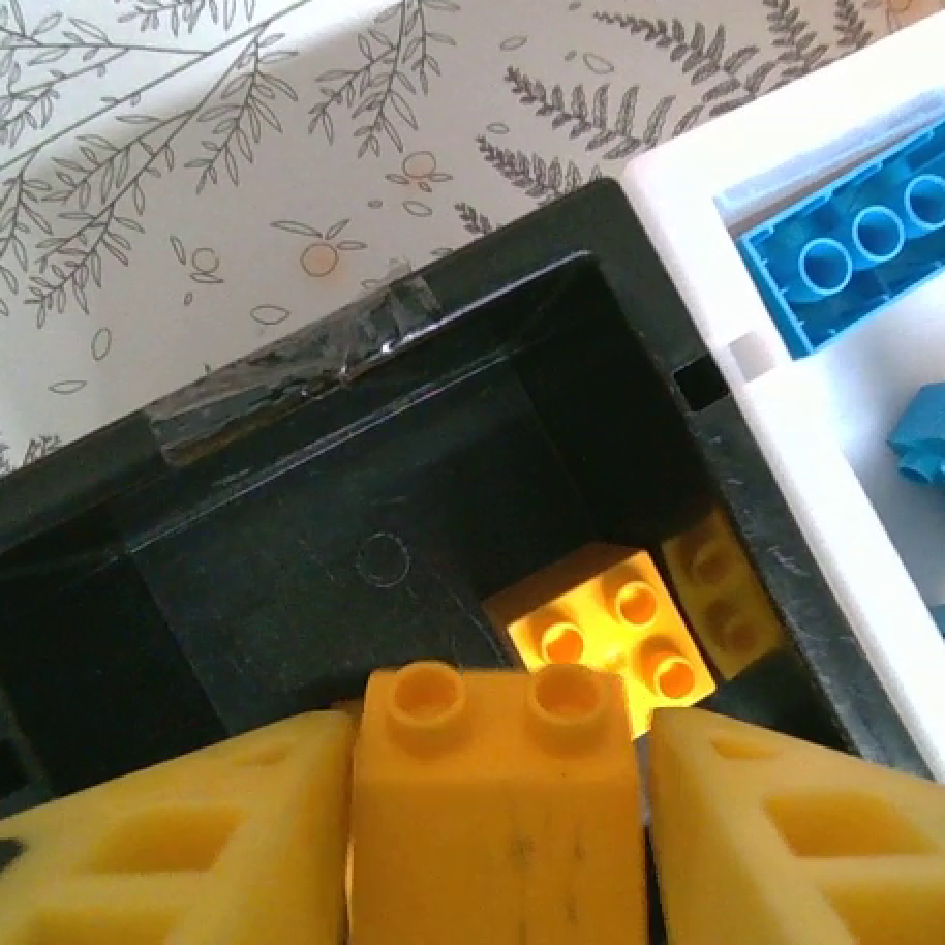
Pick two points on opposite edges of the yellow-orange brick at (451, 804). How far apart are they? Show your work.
Physical size ≈ 2.6 cm
Edges: (350, 804), (639, 804)
Size in pixels = 639 − 350 = 289 px
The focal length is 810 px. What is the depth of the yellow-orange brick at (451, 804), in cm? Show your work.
Distance from the camera = focal length × physical size / size in pixels = 810 × 2.6 / 289 = 7.3 cm
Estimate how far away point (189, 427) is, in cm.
11.1
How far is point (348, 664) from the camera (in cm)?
18.6
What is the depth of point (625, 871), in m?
0.07
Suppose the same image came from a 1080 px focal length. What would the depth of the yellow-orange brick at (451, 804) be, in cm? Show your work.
Distance from the camera = focal length × physical size / size in pixels = 1080 × 2.6 / 289 = 9.7 cm
